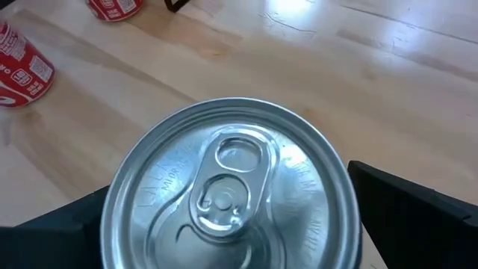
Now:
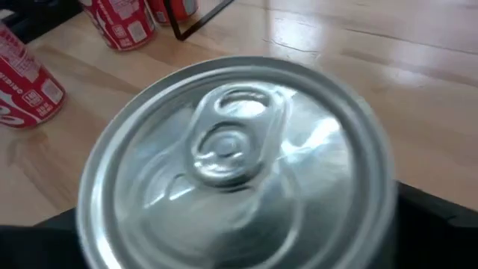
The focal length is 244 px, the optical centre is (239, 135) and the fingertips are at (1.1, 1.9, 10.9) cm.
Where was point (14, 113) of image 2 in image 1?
[4, 93]
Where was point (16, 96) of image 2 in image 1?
[4, 76]
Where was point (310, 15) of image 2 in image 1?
out of view
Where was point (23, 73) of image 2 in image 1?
[8, 51]
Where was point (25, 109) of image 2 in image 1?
[14, 89]
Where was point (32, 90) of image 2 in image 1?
[20, 69]
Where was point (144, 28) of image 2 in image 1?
out of view
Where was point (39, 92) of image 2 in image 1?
[27, 70]
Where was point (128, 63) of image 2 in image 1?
[117, 37]
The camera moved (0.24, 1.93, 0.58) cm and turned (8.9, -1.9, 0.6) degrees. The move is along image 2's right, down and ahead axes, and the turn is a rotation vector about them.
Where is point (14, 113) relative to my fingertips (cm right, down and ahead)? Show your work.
Same point in image 1: (4, 93)
Lens distortion: small
Without the rotation = (4, 93) rotated by (-8.9, 1.9, -0.6) degrees = (22, 134)
Disparity in y = 134 - 113 = 21 px
Pixels from centre = 134 - 135 = -1 px
Depth = (focal length × move down - pixels from centre × move ahead) / disparity = (244 × 1.93 - (-1) × 0.58) / 21 = (470.92 - (-0.58)) / 21 = 471.5 / 21 = 22.5 cm
Right of the camera ≈ -21.0 cm
Down from the camera ≈ -2.0 cm
From the fingertips = (right, down, depth) - fingertips = (-21.0, -2.0, 22.5) - (1.1, 1.9, 10.9) = (-22.1, -3.9, 11.6) cm
Between the fingers? no
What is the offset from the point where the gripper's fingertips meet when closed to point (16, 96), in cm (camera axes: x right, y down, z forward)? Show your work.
Same point in image 1: (4, 76)
Lens distortion: small
Without the rotation = (4, 76) rotated by (-8.9, 1.9, -0.6) degrees = (24, 118)
Disparity in y = 118 - 96 = 22 px
Pixels from centre = 118 - 135 = -17 px
Depth = (focal length × move down - pixels from centre × move ahead) / disparity = (244 × 1.93 - (-17) × 0.58) / 22 = (470.92 - (-9.86)) / 22 = 480.78 / 22 = 21.9 cm
Right of the camera ≈ -20.2 cm
Down from the camera ≈ -3.5 cm
From the fingertips = (right, down, depth) - fingertips = (-20.2, -3.5, 21.9) - (1.1, 1.9, 10.9) = (-21.3, -5.4, 11.0) cm
Between the fingers? no
